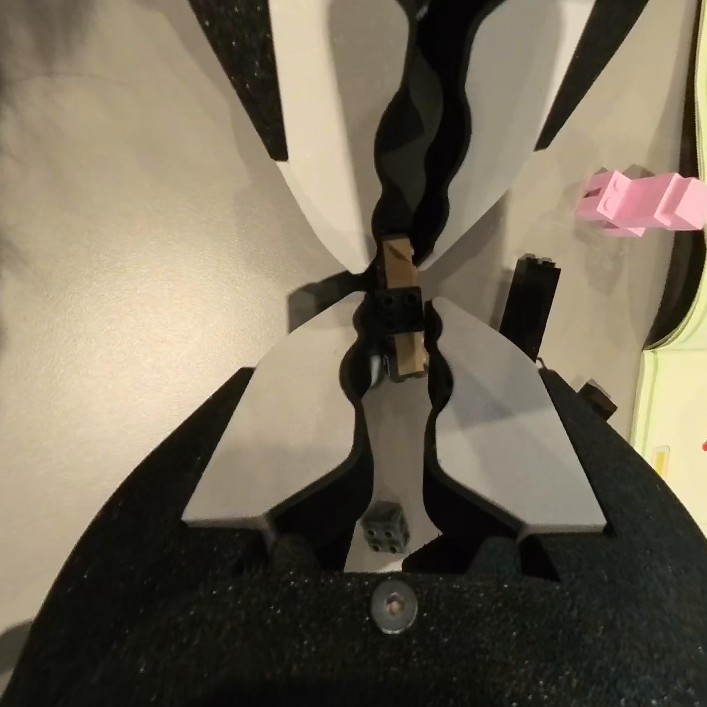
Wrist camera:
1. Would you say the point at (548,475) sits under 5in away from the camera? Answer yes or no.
Yes.
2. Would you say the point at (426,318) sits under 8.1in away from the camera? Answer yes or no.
Yes.
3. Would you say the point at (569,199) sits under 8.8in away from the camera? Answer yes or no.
Yes.
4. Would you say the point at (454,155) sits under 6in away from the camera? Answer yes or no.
Yes.
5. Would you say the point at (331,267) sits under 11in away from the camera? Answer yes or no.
Yes.
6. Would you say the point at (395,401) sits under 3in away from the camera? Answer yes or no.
No.
